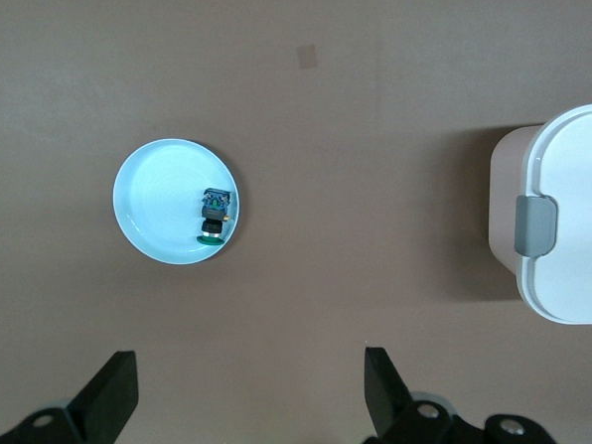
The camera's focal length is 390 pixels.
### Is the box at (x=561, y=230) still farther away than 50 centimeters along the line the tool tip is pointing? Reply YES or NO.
NO

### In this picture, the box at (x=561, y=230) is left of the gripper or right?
The box at (x=561, y=230)? right.

